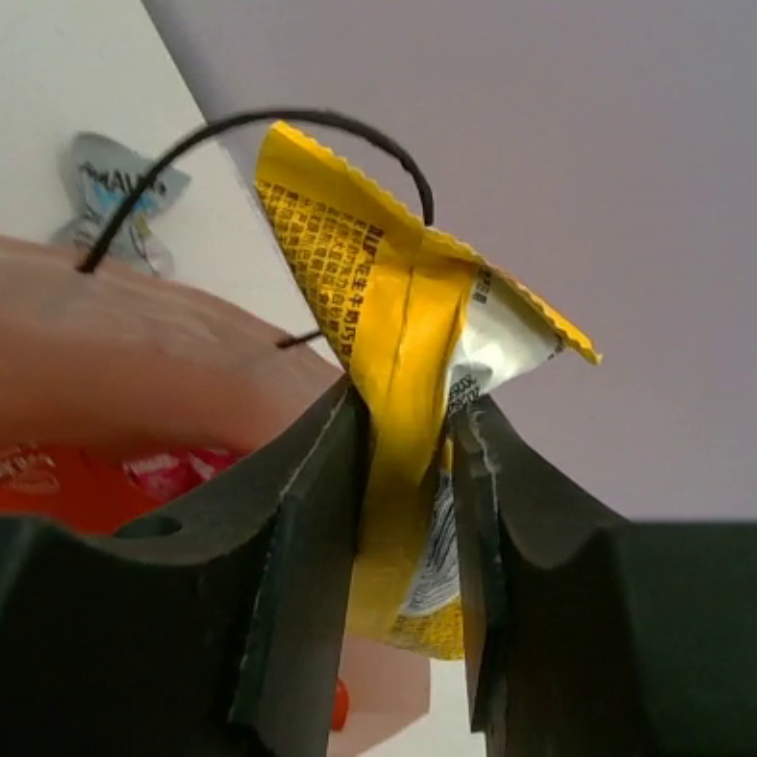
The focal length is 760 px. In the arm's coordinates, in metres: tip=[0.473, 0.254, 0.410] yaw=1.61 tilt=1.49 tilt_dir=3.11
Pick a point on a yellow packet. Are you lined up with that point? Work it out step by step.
Yellow packet: pixel (402, 316)
Spot straight below the gripper: (408, 391)
Offset right in the image ≈ -0.020 m
Offset up in the image ≈ -0.002 m
Image right, in the arm's axes = (cos(yaw), sin(yaw)) = (cos(1.61), sin(1.61)) = (-0.039, 0.999)
Image up, in the arm's axes = (-sin(yaw), cos(yaw)) = (-0.999, -0.039)
Move = offset right * image right + offset up * image up = -0.020 * (-0.039, 0.999) + (-0.002) * (-0.999, -0.039) = (0.003, -0.020) m
New position = tip + move = (0.473, 0.254) + (0.003, -0.020) = (0.476, 0.234) m
Distance to move = sqrt(0.003^2 + (-0.020)^2) = 0.02022 m
Lined up (within 0.02 m)? 0.02022 >= 0.02, so no
